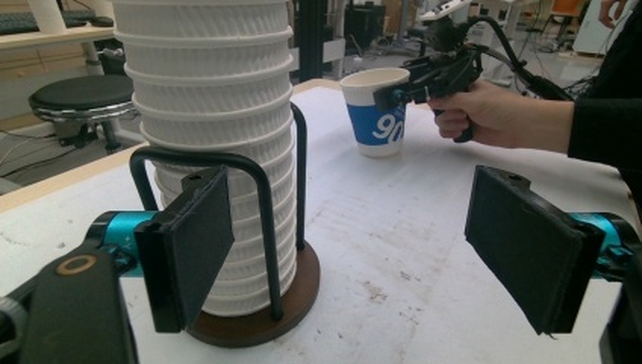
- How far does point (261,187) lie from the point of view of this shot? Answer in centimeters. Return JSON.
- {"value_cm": 15.5}
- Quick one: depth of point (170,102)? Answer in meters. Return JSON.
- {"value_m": 0.138}
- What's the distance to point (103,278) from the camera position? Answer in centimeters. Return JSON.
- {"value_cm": 6.0}
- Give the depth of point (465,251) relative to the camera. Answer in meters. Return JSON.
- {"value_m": 0.280}
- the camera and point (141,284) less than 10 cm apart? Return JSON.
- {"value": false}
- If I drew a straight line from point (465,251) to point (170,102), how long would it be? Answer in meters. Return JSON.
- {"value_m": 0.253}
